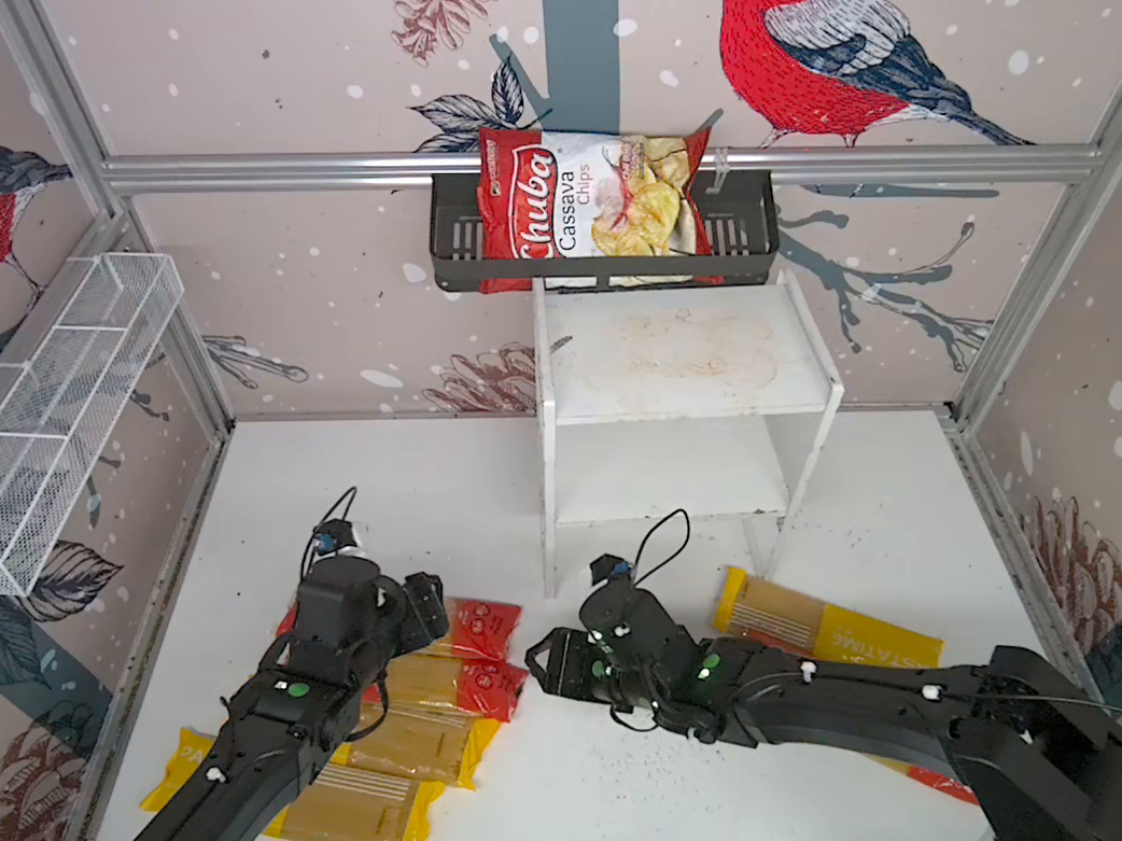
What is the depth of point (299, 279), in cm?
109.5
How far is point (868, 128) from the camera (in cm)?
94.7
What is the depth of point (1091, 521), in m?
0.994
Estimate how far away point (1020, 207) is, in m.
1.010
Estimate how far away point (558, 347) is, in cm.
83.6
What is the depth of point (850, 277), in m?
1.106
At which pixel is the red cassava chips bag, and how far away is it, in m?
(538, 193), 0.881 m
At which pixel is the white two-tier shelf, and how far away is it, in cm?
(658, 408), 77.8 cm
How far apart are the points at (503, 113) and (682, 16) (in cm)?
22.7
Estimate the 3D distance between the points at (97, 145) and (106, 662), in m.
0.625
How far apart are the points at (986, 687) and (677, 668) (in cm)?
24.5
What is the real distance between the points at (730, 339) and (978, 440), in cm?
65.3
